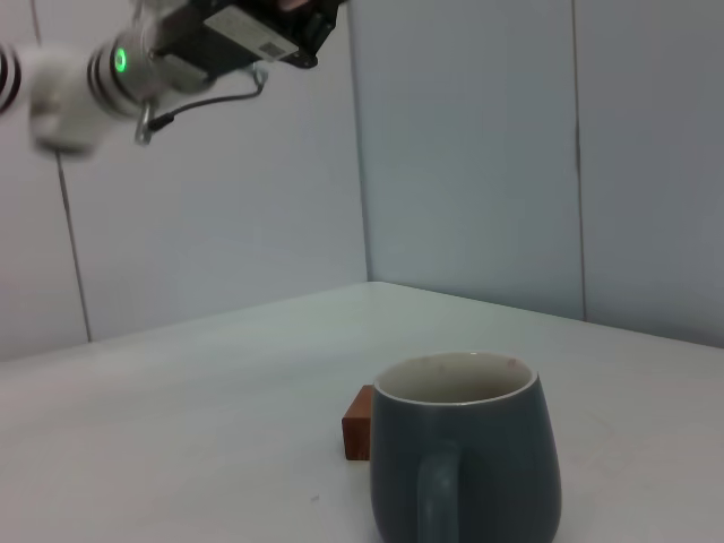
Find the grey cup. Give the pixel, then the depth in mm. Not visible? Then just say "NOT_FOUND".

(x=466, y=454), 295 millimetres

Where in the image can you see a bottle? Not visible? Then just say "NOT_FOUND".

NOT_FOUND

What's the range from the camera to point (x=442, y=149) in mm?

890 millimetres.

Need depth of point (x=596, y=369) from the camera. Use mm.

592 millimetres.

